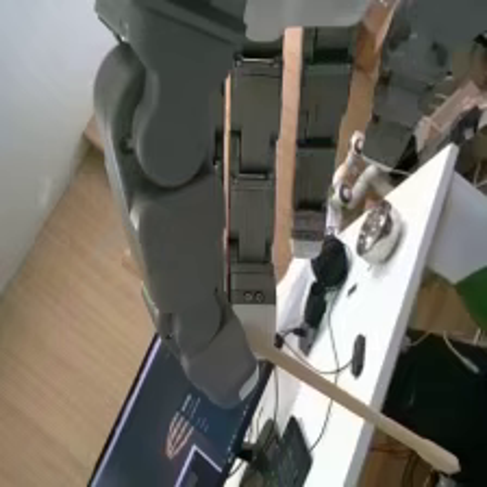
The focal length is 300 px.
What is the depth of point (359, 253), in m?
0.666
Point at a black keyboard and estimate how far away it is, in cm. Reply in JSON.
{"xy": [285, 457], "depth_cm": 65.1}
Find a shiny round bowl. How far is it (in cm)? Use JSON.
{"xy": [379, 231], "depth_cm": 63.4}
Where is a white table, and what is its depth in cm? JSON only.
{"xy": [379, 309], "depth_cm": 57.8}
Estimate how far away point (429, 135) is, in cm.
189.8
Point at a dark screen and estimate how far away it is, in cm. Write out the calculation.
Position in the image: (153, 429)
Edges: (122, 411), (229, 458)
Size in pixels = √((229 − 122)² + (458 − 411)²) = 117 px
Real size ≈ 31.5 cm
Distance = focal length × real size / size in pixels = 300 × 31.5 / 117 = 80.8 cm
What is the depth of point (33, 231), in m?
2.442
